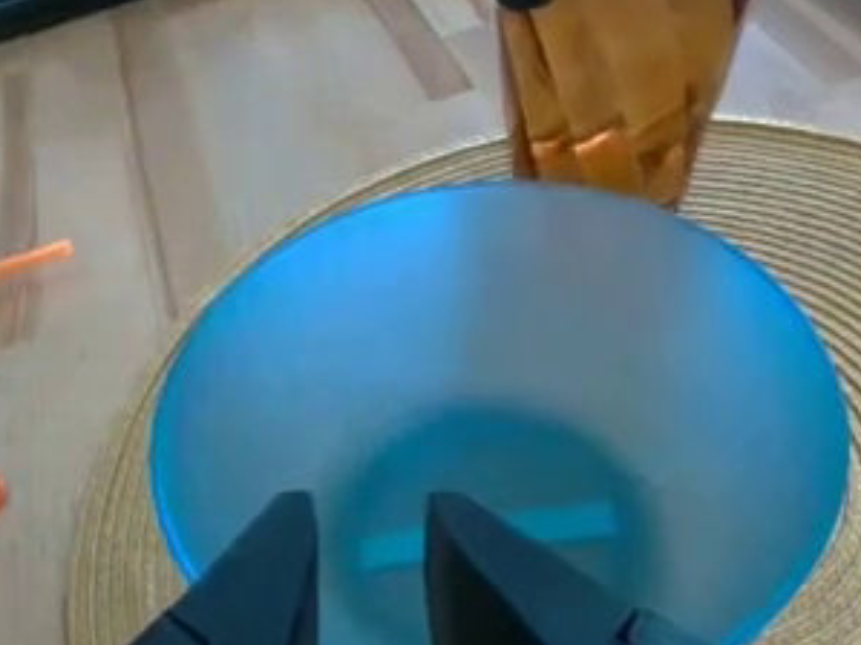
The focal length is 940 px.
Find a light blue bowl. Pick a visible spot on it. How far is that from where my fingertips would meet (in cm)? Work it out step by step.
Where the fingertips would meet: pixel (394, 544), depth: about 10.9 cm
Light blue bowl: pixel (508, 344), depth: about 31.2 cm
Ahead = object depth - fingertip depth = 31.2 - 10.9 = 20.3 cm
Right of the fingertips: about 5.8 cm
Down from the fingertips: about -3.2 cm
Total distance = sqrt(ahead^2 + right^2 + down^2) = sqrt(20.3^2 + 5.8^2 + (-3.2)^2) = 21.4 cm
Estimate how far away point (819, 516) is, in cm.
21.1
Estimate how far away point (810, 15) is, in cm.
43.3
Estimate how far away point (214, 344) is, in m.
0.278
